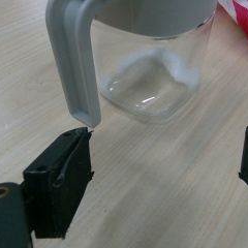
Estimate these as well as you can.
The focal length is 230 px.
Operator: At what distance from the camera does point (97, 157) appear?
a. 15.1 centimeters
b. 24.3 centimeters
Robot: a
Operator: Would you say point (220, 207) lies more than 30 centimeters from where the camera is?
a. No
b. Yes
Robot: a
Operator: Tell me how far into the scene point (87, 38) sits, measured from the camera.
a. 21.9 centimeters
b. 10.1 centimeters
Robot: b
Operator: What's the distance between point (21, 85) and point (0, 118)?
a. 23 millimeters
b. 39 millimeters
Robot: b
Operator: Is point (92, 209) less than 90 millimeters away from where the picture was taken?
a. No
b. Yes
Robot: a
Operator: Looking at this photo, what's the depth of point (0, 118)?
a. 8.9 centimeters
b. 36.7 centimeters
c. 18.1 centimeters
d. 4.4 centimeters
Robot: c
